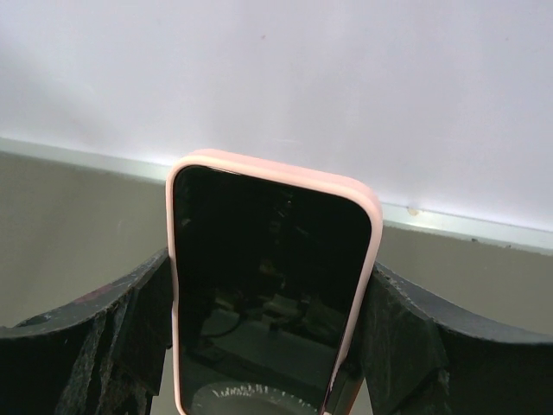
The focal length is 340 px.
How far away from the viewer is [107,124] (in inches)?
15.58

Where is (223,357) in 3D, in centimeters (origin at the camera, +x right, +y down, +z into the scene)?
(-2.2, 6.2, 14.3)

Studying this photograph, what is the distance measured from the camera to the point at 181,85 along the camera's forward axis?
0.315m

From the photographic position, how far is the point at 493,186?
1.103 ft

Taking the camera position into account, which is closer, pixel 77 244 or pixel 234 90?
pixel 234 90

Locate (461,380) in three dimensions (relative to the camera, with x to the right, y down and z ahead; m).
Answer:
(0.035, 0.032, 0.062)

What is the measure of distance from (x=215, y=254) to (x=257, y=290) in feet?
0.066

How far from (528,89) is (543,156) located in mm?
80

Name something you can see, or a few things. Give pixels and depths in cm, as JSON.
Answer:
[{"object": "phone", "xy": [269, 260], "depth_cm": 11.8}]

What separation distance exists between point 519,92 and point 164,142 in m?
0.347

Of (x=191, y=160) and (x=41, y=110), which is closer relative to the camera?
(x=191, y=160)

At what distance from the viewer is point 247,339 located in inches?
5.31

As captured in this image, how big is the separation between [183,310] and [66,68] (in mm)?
313

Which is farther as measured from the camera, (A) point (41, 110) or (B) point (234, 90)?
(A) point (41, 110)

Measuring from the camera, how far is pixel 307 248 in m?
0.112

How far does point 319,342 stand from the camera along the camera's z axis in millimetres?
127

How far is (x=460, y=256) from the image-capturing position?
1.178 ft

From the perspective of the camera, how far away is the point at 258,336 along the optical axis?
5.24 inches
